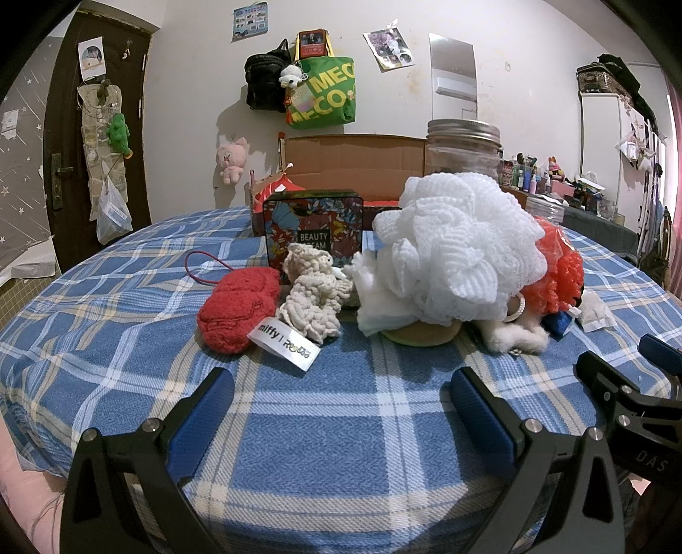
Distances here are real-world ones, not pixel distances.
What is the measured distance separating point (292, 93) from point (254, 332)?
126.4cm

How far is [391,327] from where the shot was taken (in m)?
0.13

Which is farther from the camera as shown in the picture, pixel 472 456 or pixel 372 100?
pixel 372 100

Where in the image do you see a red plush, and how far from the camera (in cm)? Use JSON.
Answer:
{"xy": [237, 305], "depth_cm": 12.0}

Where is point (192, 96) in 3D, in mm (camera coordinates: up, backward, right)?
(1152, -994, -866)

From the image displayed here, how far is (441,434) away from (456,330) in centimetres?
6.5

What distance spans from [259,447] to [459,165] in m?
0.19

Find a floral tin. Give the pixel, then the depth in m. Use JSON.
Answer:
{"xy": [313, 226], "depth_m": 0.172}

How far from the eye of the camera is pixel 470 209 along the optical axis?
10.4 cm

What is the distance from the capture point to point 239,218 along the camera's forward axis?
404mm

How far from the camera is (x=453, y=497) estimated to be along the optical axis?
0.202ft

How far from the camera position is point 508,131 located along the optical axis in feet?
3.71

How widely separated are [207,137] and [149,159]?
45.1cm

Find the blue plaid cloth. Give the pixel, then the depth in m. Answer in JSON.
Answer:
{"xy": [333, 418], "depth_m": 0.095}

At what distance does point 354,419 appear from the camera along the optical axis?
94 millimetres

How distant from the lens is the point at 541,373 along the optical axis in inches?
4.14

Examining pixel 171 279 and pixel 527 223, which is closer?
pixel 527 223

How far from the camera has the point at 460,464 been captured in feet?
0.24

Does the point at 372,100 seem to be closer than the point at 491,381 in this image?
No

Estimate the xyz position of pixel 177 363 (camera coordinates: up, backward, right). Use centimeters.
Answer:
(-3.5, -11.5, -8.6)

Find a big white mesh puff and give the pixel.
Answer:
(456, 247)
